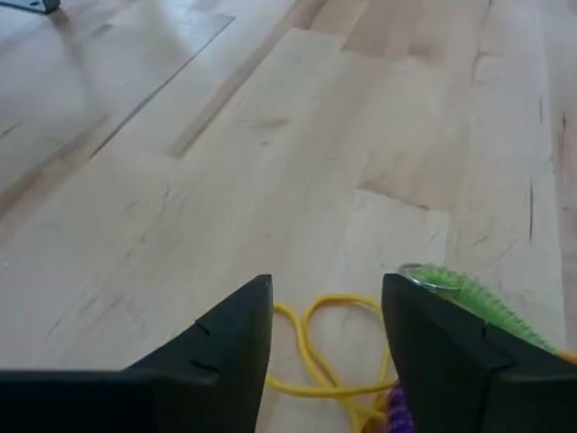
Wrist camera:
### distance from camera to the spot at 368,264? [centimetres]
15.2 centimetres

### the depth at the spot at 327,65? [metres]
0.250 metres

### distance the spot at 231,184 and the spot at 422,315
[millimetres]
120 millimetres

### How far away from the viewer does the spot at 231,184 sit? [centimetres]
18.1 centimetres

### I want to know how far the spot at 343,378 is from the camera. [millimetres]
122 millimetres

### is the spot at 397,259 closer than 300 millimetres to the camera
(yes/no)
Yes

